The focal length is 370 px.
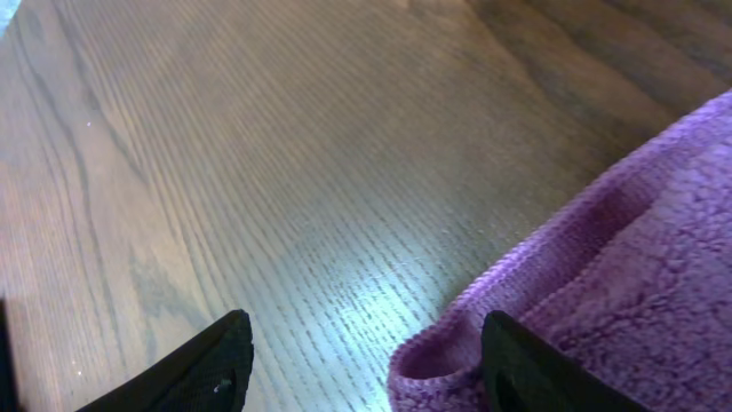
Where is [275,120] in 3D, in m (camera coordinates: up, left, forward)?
(0.045, 0.047, 0.198)

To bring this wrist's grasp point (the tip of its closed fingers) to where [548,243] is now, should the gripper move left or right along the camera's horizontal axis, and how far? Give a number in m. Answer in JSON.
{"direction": "right", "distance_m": 0.055}

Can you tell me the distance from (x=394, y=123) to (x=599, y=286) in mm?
99

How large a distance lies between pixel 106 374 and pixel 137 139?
6.22 inches

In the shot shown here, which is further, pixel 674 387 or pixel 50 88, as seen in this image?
pixel 50 88

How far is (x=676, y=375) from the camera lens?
0.310 ft

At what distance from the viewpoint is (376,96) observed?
0.17 meters

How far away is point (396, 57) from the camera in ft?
0.55

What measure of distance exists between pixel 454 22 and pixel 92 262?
0.28m

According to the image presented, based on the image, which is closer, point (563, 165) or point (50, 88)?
point (563, 165)

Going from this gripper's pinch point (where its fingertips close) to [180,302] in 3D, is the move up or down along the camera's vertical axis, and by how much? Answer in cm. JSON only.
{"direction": "down", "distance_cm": 2.1}

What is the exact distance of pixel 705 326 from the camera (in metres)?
0.09

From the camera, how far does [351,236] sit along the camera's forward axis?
0.533ft

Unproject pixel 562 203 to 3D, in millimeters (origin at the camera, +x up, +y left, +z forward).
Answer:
(0, -67, 124)

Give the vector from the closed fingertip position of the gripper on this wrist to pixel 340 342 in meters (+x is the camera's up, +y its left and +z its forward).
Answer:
(-0.023, 0.009, 0.061)

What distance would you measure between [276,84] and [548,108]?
0.14 meters

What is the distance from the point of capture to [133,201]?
0.828 ft

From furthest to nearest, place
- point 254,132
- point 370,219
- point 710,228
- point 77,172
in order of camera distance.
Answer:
point 77,172 > point 254,132 > point 370,219 > point 710,228

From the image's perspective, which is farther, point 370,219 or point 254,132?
point 254,132

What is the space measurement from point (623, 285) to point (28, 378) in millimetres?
389

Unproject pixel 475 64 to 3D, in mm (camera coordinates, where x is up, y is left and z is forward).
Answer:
(56, -45, 148)

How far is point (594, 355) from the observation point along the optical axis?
0.332 ft

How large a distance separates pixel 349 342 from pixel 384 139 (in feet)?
0.29

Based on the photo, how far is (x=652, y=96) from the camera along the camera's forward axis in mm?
117

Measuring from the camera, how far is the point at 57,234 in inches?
11.86

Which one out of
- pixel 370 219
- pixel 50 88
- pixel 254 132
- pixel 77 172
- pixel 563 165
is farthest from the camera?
pixel 50 88

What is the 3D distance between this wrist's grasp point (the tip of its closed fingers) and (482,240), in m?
0.06
